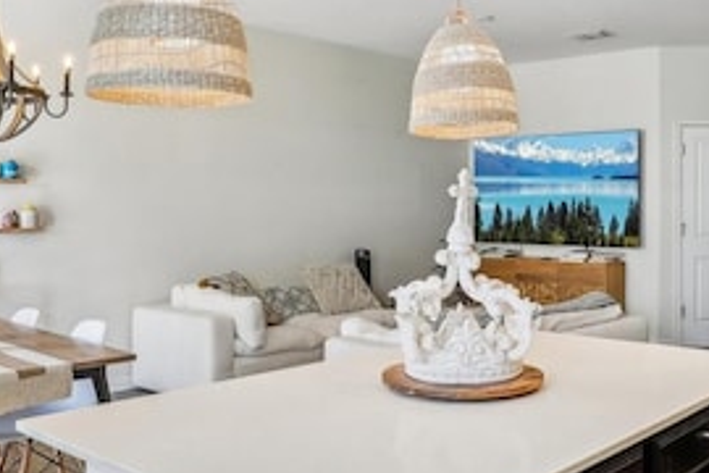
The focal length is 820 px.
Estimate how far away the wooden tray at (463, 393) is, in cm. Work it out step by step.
Opposite edges: (382, 383), (544, 384)
Real size ≈ 39.6 cm
Size in pixels = sqrt((544 - 382)^2 + (384 - 383)^2) = 162 px
Depth = focal length * real size / size in pixels = 820 * 39.6 / 162 = 200.4 cm
